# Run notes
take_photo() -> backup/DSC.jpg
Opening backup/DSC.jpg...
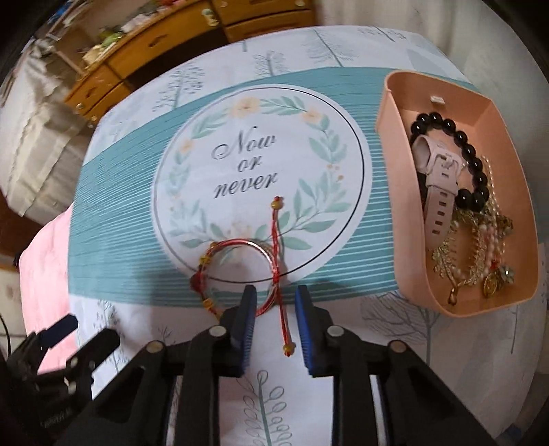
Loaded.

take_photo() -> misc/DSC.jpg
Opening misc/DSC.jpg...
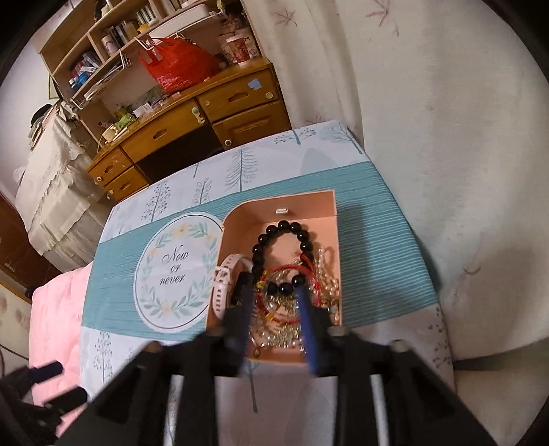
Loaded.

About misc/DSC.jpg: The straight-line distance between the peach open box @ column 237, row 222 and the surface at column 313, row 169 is 153 mm.
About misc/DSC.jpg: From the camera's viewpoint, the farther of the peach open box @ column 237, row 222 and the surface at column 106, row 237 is the surface at column 106, row 237.
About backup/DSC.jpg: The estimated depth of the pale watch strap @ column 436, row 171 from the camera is 78 mm.
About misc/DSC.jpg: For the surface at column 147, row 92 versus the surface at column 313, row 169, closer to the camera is the surface at column 313, row 169.
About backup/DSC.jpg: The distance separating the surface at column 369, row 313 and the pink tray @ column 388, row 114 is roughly 139 mm.
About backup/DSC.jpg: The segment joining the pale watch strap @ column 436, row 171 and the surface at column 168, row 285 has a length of 205 mm.
